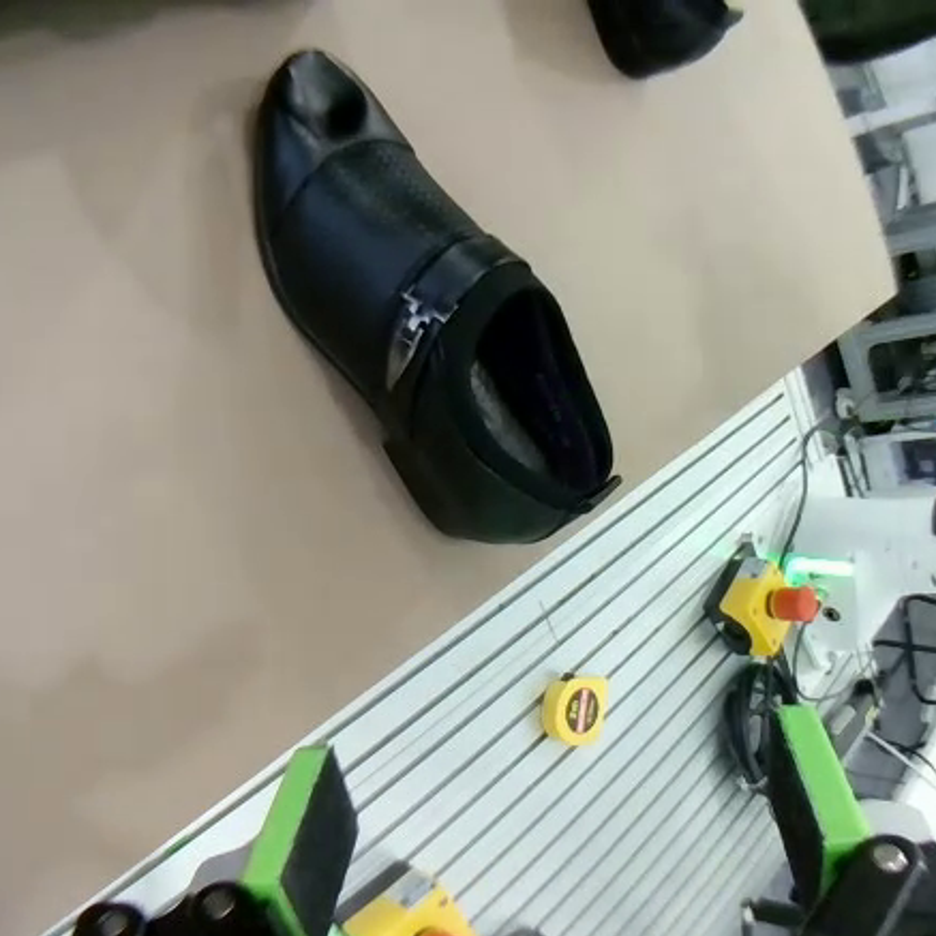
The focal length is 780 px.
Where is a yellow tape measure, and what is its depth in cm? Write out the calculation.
Position in the image: (577, 710)
Edges: (574, 675), (574, 746)
Size in pixels = 746 - 675 = 71 px
Physical size ≈ 6.1 cm
Distance = focal length × physical size / size in pixels = 780 × 6.1 / 71 = 67.0 cm
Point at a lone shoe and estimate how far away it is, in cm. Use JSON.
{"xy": [427, 354], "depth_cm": 32.3}
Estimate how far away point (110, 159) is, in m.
0.287
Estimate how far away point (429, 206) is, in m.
0.336
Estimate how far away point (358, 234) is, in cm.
32.5
